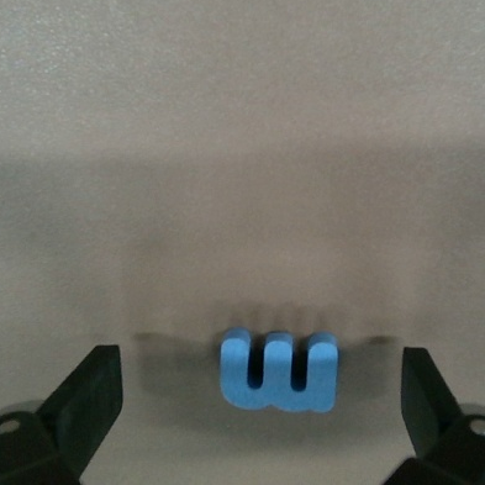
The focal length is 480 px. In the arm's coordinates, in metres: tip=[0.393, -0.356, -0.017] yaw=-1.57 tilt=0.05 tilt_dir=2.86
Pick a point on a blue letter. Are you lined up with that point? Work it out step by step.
Blue letter: pixel (278, 372)
Spot straight below the gripper: (261, 374)
Offset right in the image ≈ 0.007 m
Offset up in the image ≈ 0.011 m
Image right, in the arm's axes = (cos(yaw), sin(yaw)) = (cos(-1.57), sin(-1.57)) = (0.001, -1.000)
Image up, in the arm's axes = (-sin(yaw), cos(yaw)) = (1.000, 0.001)
Move = offset right × image right + offset up × image up = 0.007 × (0.001, -1.000) + 0.011 × (1.000, 0.001) = (0.011, -0.007) m
New position = tip + move = (0.393, -0.356) + (0.011, -0.007) = (0.404, -0.363) m
Length of the move = √(0.011² + (-0.007)²) = 0.013 m
Lined up (within 0.02 m)? 0.013 < 0.02, so yes
